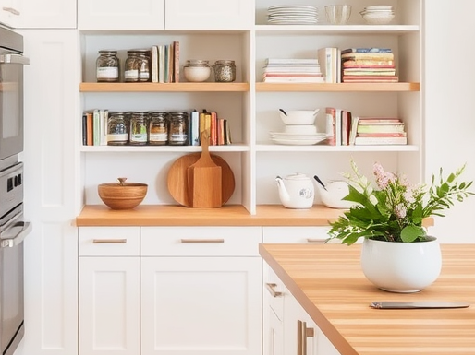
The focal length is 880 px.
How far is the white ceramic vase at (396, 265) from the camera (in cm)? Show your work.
Endpoints: (360, 264), (441, 264)
True size: about 18.5 cm
Apparent size = 441 - 360 = 81 px
Distance from the camera = focal length * true size / apparent size = 880 * 18.5 / 81 = 201.0 cm
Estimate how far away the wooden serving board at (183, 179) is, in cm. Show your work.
Endpoints: (166, 179), (235, 179)
True size: about 34.3 cm
Apparent size = 235 - 166 = 69 px
Distance from the camera = focal length * true size / apparent size = 880 * 34.3 / 69 = 437.4 cm
